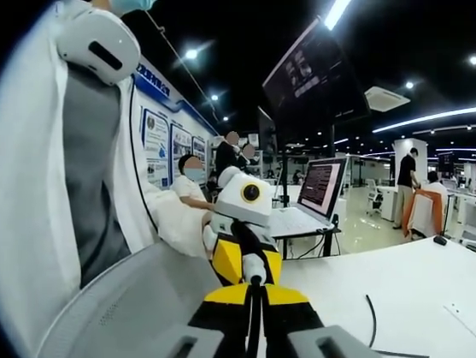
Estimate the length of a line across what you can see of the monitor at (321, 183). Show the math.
Real size ≈ 22.1 cm
Opposite edges: (313, 212), (329, 158)
Size in pixels = sqrt((329 - 313)^2 + (212 - 158)^2) = 56 px
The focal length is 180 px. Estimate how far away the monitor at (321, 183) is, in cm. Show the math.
Distance from the camera = focal length * real size / size in pixels = 180 * 22.1 / 56 = 71.0 cm
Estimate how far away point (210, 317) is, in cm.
7.0
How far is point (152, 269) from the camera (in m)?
0.235
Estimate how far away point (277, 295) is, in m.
0.094
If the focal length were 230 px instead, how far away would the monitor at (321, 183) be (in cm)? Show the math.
Distance from the camera = focal length * real size / size in pixels = 230 * 22.1 / 56 = 90.8 cm
